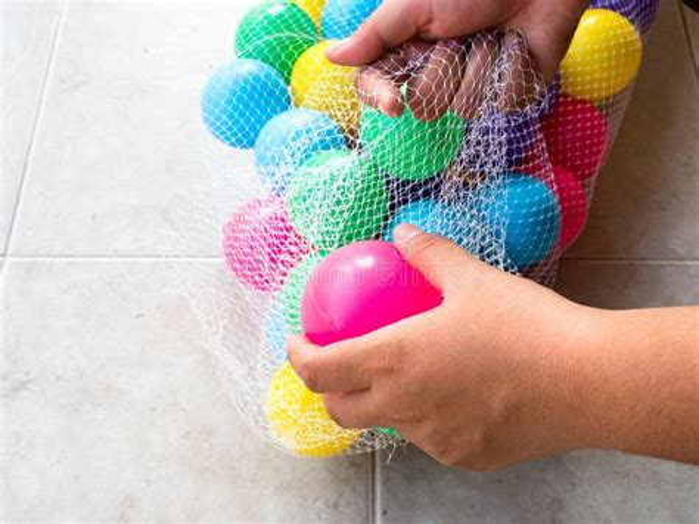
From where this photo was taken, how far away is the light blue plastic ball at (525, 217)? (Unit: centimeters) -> The light blue plastic ball at (525, 217) sits about 65 centimeters away.
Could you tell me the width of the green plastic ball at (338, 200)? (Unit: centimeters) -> 6 centimeters or so.
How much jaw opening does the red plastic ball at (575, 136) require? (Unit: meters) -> Maybe 0.06 meters.
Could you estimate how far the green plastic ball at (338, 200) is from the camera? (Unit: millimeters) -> Looks like 642 millimeters.
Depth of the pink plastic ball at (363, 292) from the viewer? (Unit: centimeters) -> Estimated at 57 centimeters.
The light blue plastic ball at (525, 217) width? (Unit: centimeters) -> roughly 5 centimeters
